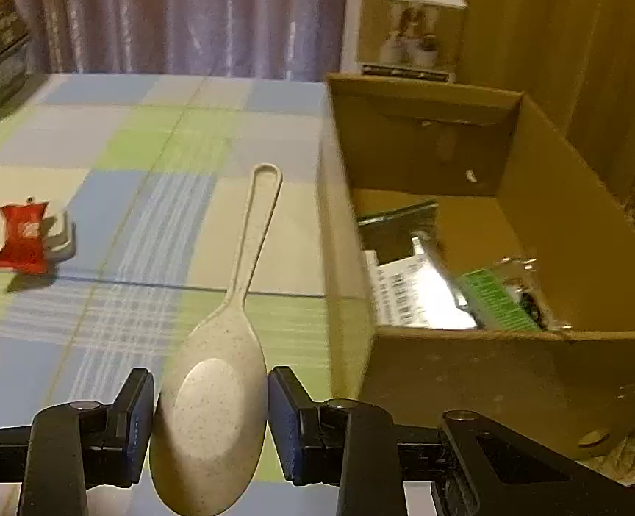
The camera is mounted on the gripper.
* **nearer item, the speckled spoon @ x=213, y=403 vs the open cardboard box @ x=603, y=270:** speckled spoon
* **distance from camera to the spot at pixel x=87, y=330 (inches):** 15.7
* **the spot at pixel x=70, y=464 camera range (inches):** 2.8
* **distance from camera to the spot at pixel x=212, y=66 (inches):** 64.1
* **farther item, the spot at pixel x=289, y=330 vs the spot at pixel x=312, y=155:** spot at pixel x=312, y=155
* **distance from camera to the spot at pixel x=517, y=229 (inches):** 21.6
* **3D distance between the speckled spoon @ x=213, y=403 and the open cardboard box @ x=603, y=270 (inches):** 14.1
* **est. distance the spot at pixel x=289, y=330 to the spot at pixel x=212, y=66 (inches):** 55.1
